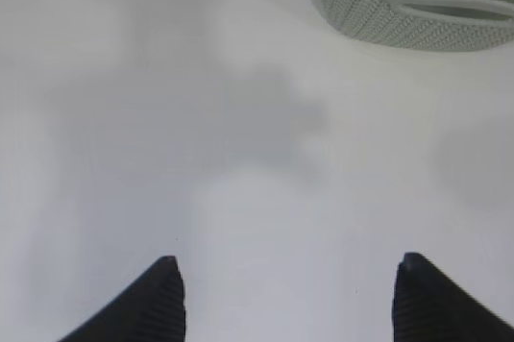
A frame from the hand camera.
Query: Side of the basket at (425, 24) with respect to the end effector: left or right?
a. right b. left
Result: a
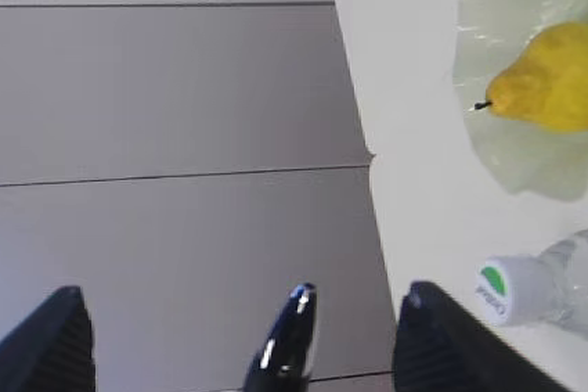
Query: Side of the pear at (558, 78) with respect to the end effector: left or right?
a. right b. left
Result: a
